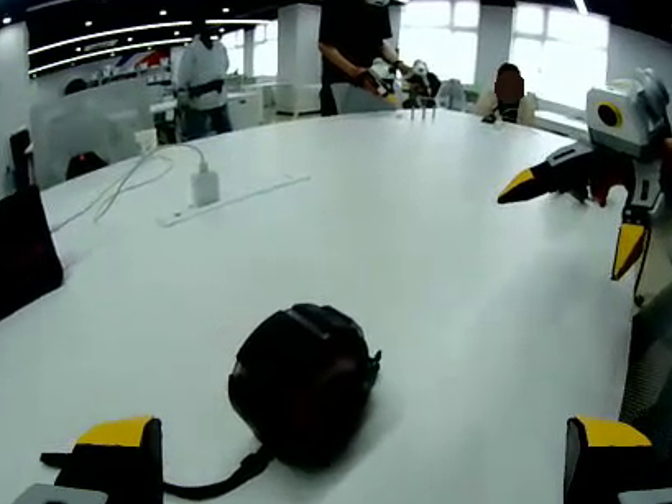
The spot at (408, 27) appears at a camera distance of 568 cm.
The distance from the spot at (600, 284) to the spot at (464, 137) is 96 cm.
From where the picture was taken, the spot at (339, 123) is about 128 cm away.
